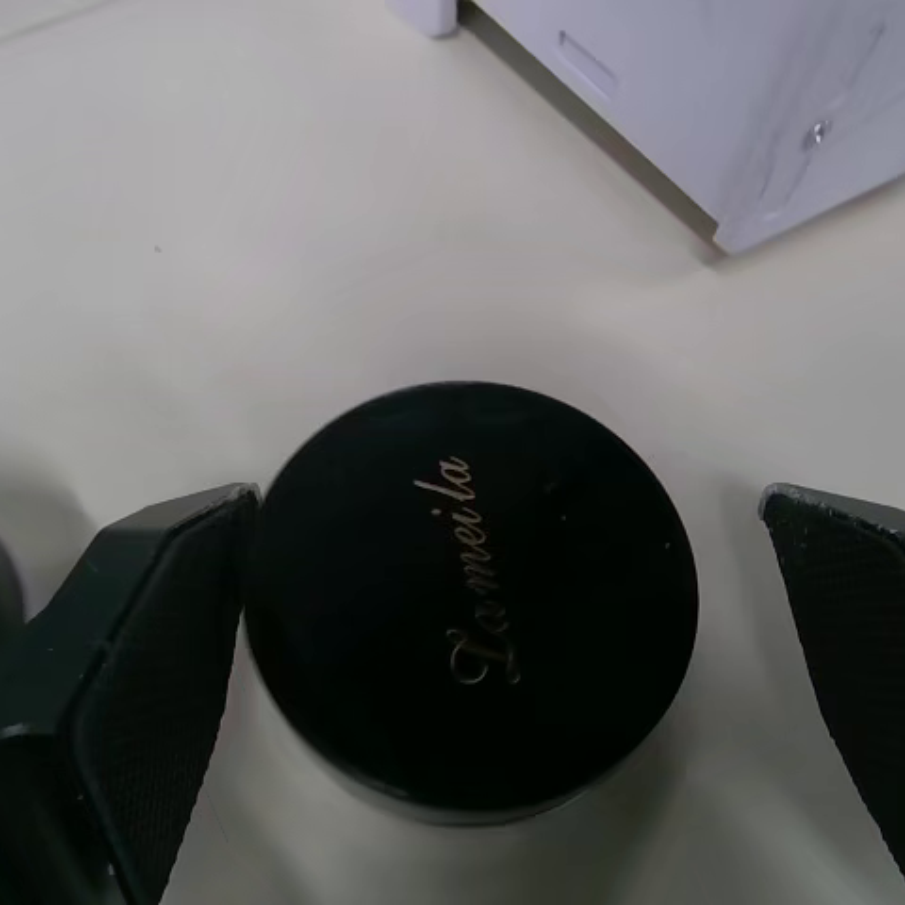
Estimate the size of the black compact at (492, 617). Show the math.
True span ≈ 5.3 cm
Edge pixels: (299, 451), (638, 742)
Apparent span = √((638 - 299)² + (742 - 451)²) = 447 px
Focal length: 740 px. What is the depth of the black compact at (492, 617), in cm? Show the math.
Distance = focal length × true span / apparent span = 740 × 5.3 / 447 = 8.8 cm
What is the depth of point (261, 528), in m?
0.091
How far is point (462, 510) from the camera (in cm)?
9.4
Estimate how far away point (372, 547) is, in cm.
9.1
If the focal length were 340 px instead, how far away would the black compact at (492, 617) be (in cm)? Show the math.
Distance = focal length × true span / apparent span = 340 × 5.3 / 447 = 4.0 cm
